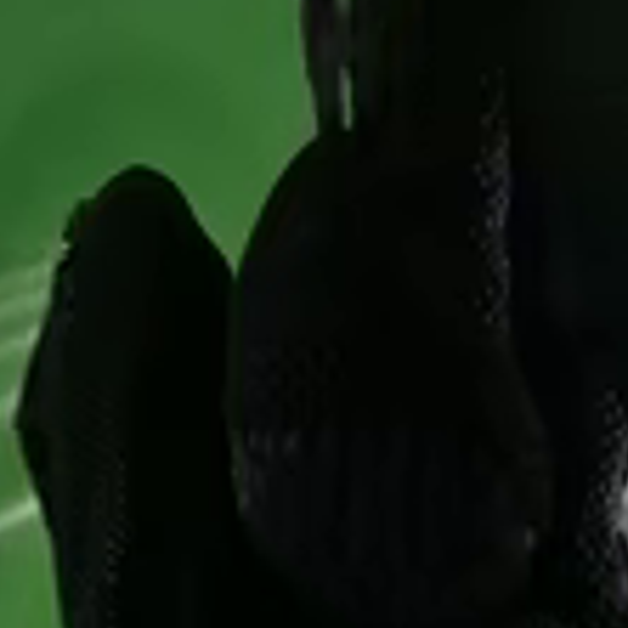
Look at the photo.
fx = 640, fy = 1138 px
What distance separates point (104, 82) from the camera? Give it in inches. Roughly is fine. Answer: 46 in
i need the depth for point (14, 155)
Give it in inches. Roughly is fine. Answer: 45 in
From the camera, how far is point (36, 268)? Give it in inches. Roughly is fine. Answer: 46 in
